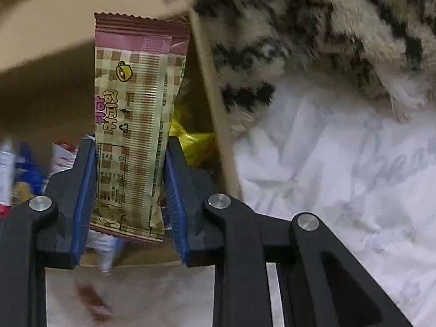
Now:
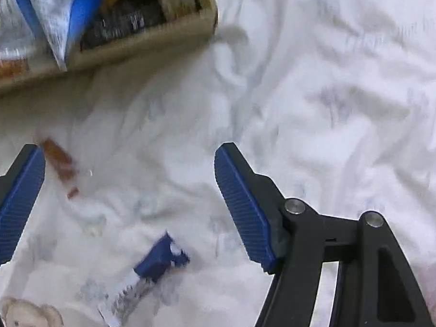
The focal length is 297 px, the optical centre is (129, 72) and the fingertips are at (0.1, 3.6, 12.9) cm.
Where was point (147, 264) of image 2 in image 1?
out of view
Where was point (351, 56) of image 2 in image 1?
[362, 253]
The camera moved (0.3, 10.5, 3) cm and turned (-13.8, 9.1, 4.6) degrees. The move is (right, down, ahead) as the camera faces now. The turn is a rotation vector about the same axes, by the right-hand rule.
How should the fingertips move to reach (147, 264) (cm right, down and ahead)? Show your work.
In image 1: out of view, so can't triangulate
Estimated depth ≈ 18.1 cm
Right of the camera ≈ 1.3 cm
Down from the camera ≈ 13.8 cm
Offset = (right, down, depth) - fingertips = (1.3, 13.8, 18.1) - (0.1, 3.6, 12.9) = (1.2, 10.2, 5.2) cm
Between the fingers? no
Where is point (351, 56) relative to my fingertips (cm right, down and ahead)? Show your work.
In image 1: (362, 253)
Lens distortion: too large to triangulate
Estimated depth ≈ 18.2 cm
Right of the camera ≈ 17.2 cm
Down from the camera ≈ -1.2 cm
Offset = (right, down, depth) - fingertips = (17.2, -1.2, 18.2) - (0.1, 3.6, 12.9) = (17.1, -4.8, 5.3) cm
Between the fingers? no
